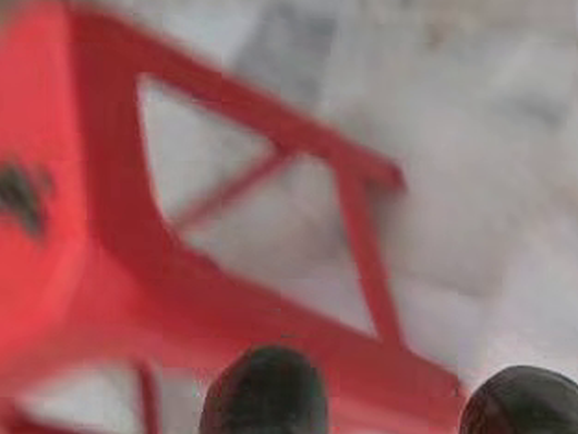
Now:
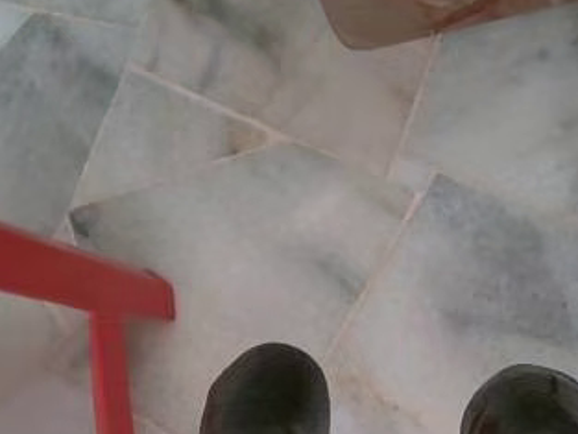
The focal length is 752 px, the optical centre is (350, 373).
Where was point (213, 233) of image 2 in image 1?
[428, 113]
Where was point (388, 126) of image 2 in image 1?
out of view
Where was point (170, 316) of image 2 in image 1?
[402, 186]
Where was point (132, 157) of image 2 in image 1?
[354, 78]
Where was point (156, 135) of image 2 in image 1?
[371, 55]
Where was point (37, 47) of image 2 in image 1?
[273, 25]
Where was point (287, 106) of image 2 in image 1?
out of view
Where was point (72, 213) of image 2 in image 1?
hidden
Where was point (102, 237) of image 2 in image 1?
hidden
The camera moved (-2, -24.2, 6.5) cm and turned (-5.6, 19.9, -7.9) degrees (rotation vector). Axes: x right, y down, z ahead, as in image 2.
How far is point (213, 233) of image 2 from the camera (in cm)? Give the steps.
Match in image 1: (428, 113)
Lens distortion: small
Corrected for the turn = (428, 113) rotated by (5.6, -19.9, 7.9) degrees = (204, 17)
Shift in y = 17 - 233 = -216 px
Pixels from centre = 17 - 373 = -356 px
Depth = (focal length · move down - pixels from centre · move ahead) / shift = (752 · (-24.2) - (-356) · 6.5) / (-216) = (-18198.4 - (-2314)) / (-216) = -15884.4 / (-216) = 73.5 cm
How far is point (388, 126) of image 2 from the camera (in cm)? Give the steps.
Match in image 1: out of view, so can't triangulate
Depth ≈ 70.7 cm
